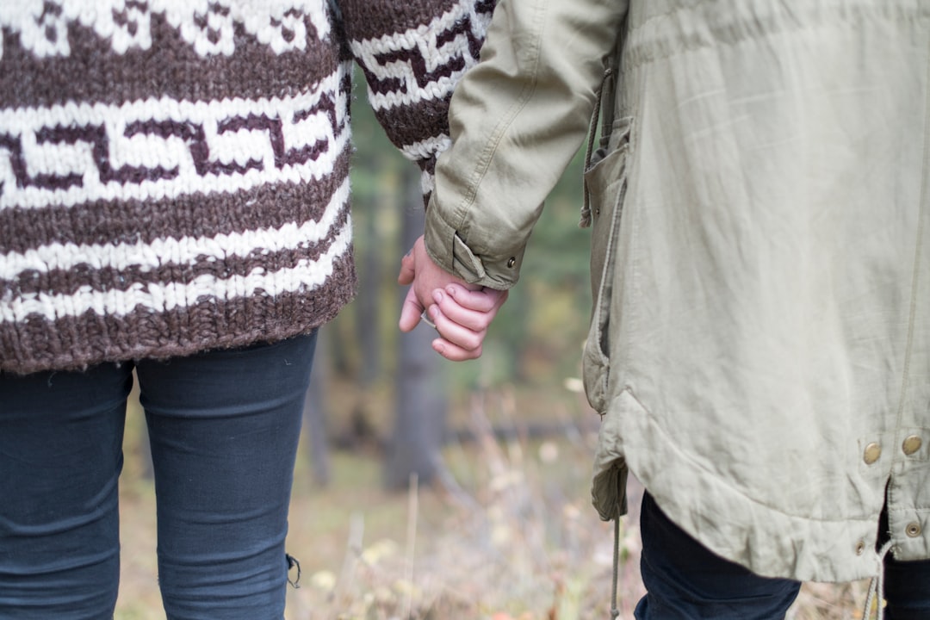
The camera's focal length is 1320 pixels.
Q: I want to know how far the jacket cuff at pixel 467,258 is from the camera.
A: 5 ft
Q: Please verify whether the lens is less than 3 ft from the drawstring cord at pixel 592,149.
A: no
